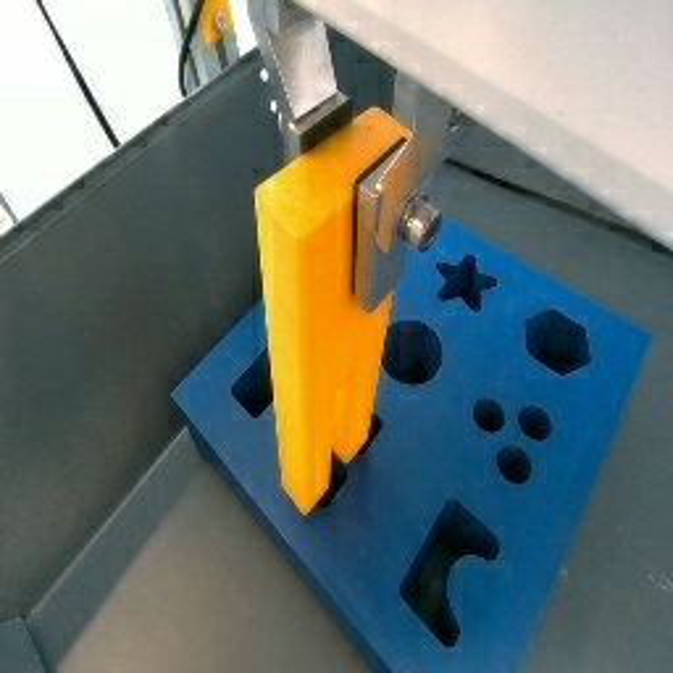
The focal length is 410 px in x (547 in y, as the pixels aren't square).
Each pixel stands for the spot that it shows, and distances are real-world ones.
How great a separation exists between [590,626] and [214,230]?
1.031ft

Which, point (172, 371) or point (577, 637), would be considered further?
point (172, 371)

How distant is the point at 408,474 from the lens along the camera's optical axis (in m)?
0.23

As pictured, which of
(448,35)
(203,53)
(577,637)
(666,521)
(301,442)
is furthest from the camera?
(203,53)

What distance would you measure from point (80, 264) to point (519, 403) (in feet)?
0.91

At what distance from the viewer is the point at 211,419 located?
0.869 ft

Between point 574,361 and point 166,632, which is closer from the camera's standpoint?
point 166,632

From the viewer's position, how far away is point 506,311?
288mm

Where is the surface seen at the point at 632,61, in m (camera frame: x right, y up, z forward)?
(0.043, 0.029, 0.057)

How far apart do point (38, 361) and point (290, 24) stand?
8.75 inches

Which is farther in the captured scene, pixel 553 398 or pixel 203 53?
pixel 203 53

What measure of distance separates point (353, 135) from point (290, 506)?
0.16 meters

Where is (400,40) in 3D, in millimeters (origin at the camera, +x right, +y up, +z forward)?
(14, 43, 79)

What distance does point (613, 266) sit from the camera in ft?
1.20

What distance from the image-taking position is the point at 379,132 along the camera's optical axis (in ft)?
0.43

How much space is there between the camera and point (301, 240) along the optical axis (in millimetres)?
117

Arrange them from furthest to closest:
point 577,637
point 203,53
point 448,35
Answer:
point 203,53 → point 577,637 → point 448,35

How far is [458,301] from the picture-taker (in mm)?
296

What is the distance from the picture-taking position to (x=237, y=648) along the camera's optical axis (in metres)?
0.24

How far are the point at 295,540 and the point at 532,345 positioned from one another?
0.20 metres

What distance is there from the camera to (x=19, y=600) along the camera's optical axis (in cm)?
25.7

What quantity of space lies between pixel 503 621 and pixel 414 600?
0.06 meters

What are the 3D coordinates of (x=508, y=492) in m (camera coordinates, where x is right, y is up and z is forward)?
(0.099, -0.065, 0.224)
